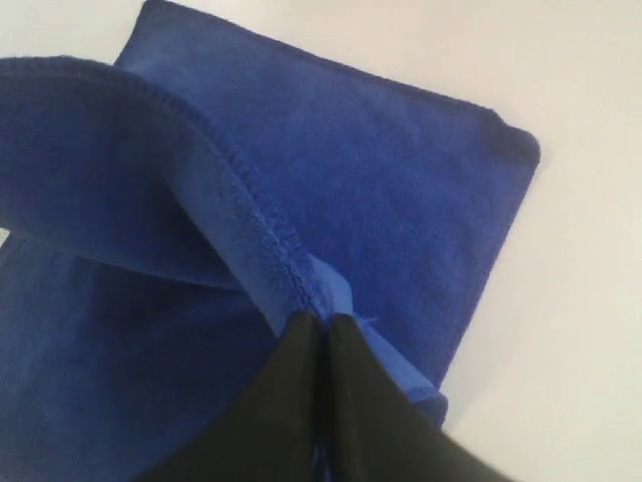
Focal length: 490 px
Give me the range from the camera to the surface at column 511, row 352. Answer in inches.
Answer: 10.2
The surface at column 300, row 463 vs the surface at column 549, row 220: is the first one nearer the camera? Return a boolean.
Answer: true
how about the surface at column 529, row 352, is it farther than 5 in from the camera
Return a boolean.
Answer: true
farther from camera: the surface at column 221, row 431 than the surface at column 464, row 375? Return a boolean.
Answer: false
